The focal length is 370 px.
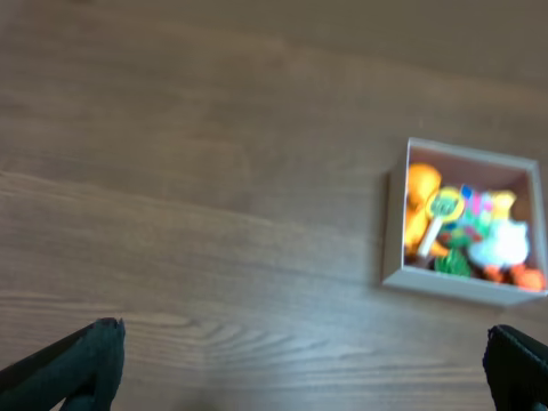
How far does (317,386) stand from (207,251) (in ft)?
0.77

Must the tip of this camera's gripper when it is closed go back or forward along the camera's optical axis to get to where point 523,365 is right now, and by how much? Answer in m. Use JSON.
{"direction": "back", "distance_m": 0.020}

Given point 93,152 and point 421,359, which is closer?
point 421,359

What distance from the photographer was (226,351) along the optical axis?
0.49 meters

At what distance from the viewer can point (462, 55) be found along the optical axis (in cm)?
70.3

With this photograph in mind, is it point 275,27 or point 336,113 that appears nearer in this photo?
point 336,113

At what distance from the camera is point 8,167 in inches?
23.39

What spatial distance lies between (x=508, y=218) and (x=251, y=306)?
40.6cm

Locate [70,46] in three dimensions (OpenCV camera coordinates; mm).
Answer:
(-361, -284, 691)

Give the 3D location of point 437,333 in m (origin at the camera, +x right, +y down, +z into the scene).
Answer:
(0.229, 0.179, 0.496)

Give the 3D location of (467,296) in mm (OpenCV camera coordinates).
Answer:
(271, 127, 494)

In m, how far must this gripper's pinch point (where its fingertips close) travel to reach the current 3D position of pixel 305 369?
0.43

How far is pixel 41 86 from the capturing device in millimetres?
656

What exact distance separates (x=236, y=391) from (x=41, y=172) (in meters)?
0.43

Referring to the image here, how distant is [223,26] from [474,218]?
56.7cm

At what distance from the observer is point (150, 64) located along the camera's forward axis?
0.68 metres

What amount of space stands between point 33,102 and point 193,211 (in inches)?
13.19

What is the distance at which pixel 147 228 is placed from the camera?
55.6 centimetres

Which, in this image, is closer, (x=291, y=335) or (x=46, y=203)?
(x=291, y=335)

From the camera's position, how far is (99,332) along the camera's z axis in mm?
89

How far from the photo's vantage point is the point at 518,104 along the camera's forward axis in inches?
25.88

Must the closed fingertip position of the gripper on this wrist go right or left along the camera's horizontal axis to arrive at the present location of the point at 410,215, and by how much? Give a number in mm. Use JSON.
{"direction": "right", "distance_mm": 182}

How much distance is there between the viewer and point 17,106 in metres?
0.64

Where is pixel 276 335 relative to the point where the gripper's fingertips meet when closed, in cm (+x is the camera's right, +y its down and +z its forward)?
(-0.3, 13.9, 40.2)

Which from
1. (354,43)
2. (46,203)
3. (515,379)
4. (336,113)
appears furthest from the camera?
(354,43)

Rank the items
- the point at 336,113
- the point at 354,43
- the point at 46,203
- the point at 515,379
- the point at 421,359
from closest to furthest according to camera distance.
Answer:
the point at 515,379, the point at 421,359, the point at 46,203, the point at 336,113, the point at 354,43

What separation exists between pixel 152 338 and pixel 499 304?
48.7 cm
